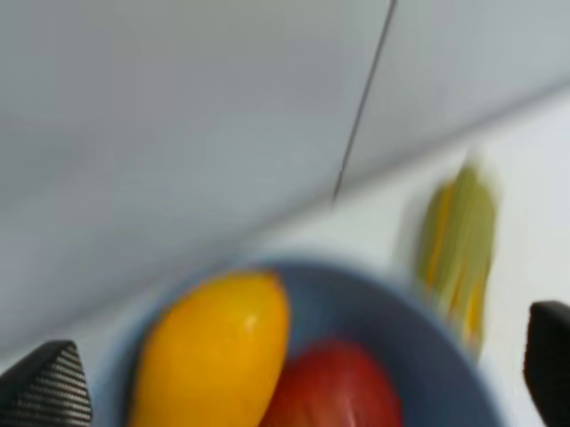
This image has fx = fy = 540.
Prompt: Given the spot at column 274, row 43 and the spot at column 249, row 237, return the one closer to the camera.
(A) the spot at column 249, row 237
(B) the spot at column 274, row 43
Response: B

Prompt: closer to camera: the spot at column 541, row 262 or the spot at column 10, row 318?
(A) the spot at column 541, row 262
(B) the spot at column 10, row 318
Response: B

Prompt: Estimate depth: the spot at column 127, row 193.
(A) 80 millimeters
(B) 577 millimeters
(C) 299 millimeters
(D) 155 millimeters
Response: C

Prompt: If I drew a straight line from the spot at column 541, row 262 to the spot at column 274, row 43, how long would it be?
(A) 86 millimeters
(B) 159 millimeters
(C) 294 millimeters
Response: C

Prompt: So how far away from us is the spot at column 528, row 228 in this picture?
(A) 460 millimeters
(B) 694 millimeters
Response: A

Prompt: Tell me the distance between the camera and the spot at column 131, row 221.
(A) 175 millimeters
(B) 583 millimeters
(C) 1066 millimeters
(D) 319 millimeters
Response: D

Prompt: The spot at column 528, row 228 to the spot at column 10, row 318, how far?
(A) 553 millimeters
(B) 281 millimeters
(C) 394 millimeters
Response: C

